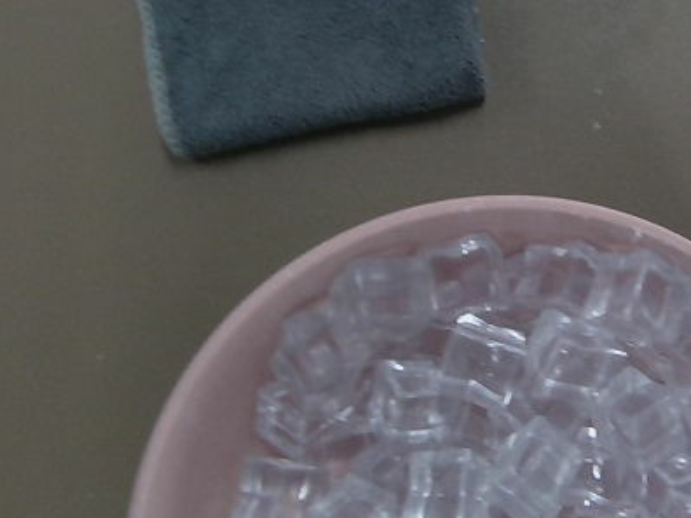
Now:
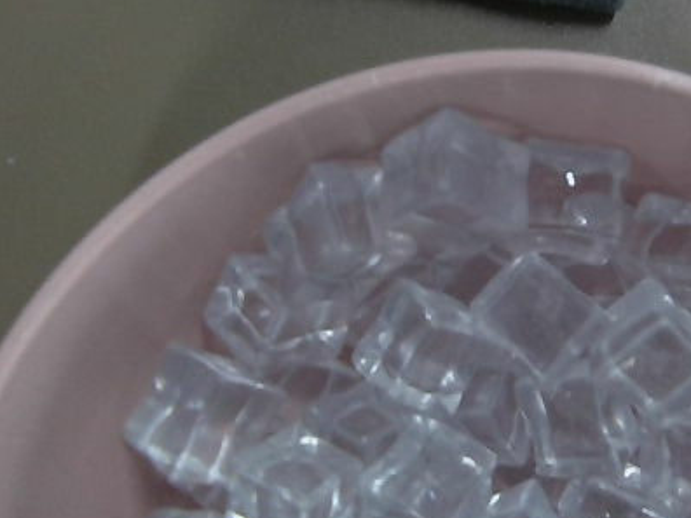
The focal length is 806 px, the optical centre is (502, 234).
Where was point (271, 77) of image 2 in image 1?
[253, 234]
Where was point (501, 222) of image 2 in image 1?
[427, 306]
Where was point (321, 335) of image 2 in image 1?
[339, 417]
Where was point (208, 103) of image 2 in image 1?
[216, 269]
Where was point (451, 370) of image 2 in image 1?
[432, 413]
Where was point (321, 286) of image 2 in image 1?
[322, 391]
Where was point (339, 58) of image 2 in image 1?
[295, 202]
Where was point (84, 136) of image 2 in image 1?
[141, 323]
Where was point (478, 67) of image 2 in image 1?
[356, 235]
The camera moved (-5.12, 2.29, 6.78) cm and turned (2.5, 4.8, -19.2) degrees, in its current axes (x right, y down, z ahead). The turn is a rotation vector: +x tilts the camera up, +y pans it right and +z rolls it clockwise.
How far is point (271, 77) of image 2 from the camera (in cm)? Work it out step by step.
Match in image 1: (253, 234)
Lens distortion: small
Corrected for the turn = (253, 234) rotated by (-2.5, -4.8, 19.2) degrees = (187, 173)
Shift in y = 173 − 77 = 96 px
Pixels from centre = 173 − 234 = -61 px
Depth = (focal length × move down − pixels from centre × move ahead) ÷ shift = (806 × 2.29 − (-61) × 6.78) ÷ 96 = (1845.74 − (-413.58)) ÷ 96 = 2259.32 ÷ 96 = 23.5 cm
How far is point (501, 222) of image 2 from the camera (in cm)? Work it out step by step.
Match in image 1: (427, 306)
Lens distortion: small
Corrected for the turn = (427, 306) rotated by (-2.5, -4.8, 19.2) degrees = (333, 302)
Shift in x = 333 − 501 = -168 px
Pixels from centre = 333 − 502 = -169 px
Depth = (focal length × move right − pixels from centre × move ahead) ÷ shift = (806 × (-5.12) − (-169) × 6.78) ÷ (-168) = (-4126.72 − (-1145.82)) ÷ (-168) = -2980.9 ÷ (-168) = 17.7 cm
